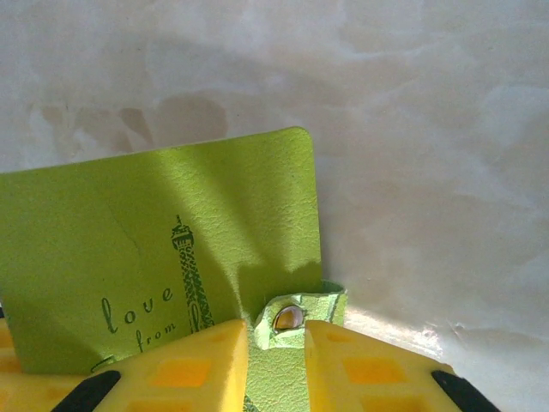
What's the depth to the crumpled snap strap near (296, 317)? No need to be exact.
10 centimetres
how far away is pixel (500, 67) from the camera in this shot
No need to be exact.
8 centimetres
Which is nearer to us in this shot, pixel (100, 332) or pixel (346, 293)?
pixel (100, 332)
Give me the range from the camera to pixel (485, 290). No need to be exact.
9 centimetres
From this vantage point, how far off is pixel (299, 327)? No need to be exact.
10 centimetres
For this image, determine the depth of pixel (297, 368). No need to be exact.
11 centimetres
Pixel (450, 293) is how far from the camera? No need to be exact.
10 centimetres
